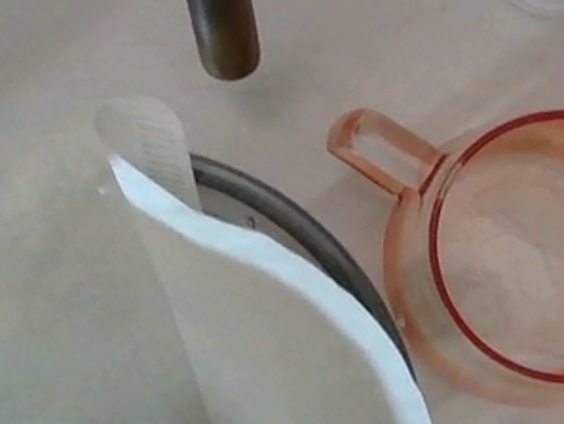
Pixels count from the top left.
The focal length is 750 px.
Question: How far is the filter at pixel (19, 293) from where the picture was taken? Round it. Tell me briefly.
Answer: From where the picture was taken, the filter at pixel (19, 293) is about 13 centimeters away.

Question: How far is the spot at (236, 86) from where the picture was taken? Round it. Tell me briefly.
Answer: From where the picture was taken, the spot at (236, 86) is about 31 centimeters away.

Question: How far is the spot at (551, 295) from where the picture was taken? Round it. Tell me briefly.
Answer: From where the picture was taken, the spot at (551, 295) is about 28 centimeters away.

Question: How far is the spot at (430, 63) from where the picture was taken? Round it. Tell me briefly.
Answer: From where the picture was taken, the spot at (430, 63) is about 30 centimeters away.

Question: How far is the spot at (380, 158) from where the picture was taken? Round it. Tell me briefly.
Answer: From where the picture was taken, the spot at (380, 158) is about 22 centimeters away.

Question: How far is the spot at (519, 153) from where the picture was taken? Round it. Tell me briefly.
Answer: From where the picture was taken, the spot at (519, 153) is about 29 centimeters away.

